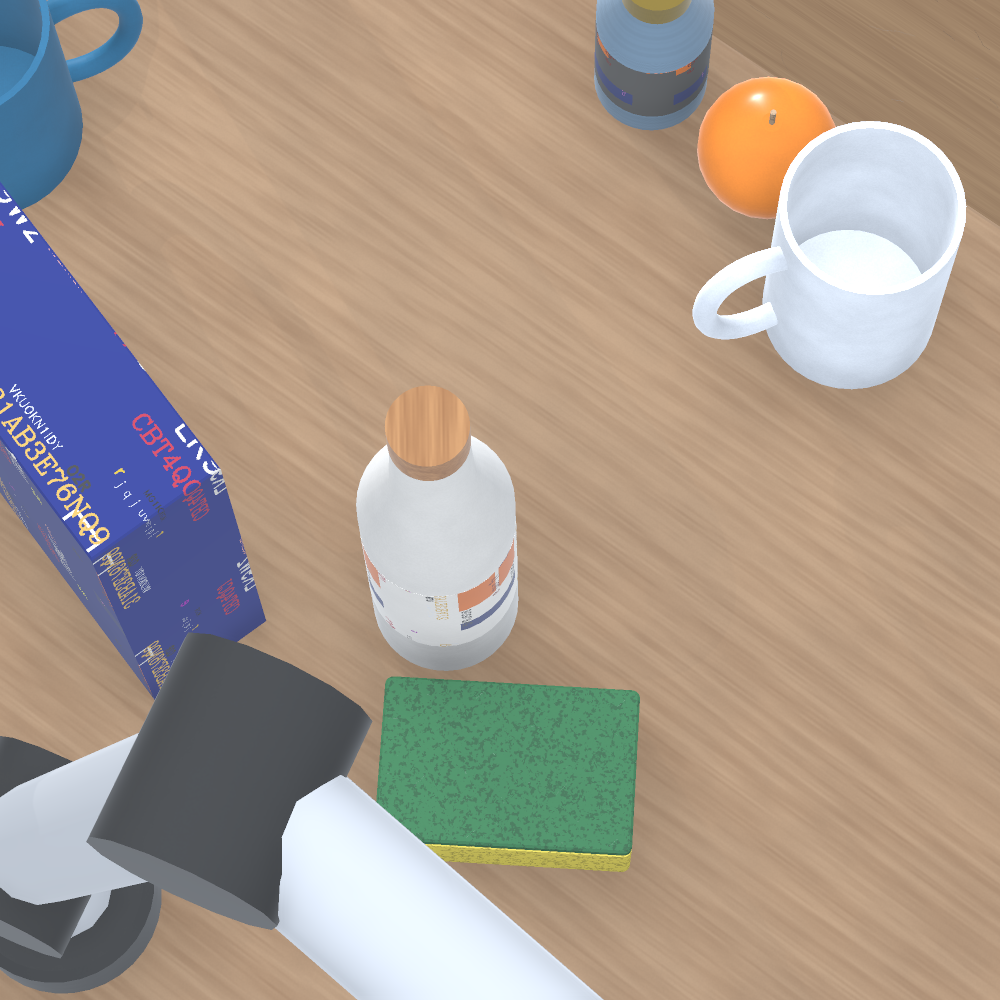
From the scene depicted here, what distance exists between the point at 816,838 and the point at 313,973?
8.29 inches

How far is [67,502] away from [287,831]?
1.019ft

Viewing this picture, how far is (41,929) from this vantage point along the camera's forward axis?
1.267m

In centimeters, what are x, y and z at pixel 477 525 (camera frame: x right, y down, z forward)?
(-0.8, 0.9, 127.7)

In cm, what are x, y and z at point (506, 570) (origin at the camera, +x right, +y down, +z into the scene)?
(0.3, 2.7, 133.6)

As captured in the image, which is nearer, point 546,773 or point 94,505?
point 94,505

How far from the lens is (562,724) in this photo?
137.6 cm

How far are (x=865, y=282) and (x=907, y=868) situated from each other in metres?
0.252

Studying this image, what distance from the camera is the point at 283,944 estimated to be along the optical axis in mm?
1393

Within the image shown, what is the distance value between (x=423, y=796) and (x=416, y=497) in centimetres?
17.0

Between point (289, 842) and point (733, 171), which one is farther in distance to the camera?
point (733, 171)

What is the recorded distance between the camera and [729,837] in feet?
4.603

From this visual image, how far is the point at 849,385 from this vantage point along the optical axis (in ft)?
4.771

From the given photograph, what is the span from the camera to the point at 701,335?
146.7 centimetres

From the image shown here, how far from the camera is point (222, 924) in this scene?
1.395 metres

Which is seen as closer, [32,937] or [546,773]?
[32,937]

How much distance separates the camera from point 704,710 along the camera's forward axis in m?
1.419

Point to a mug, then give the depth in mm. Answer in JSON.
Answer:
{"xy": [858, 235], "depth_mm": 1475}
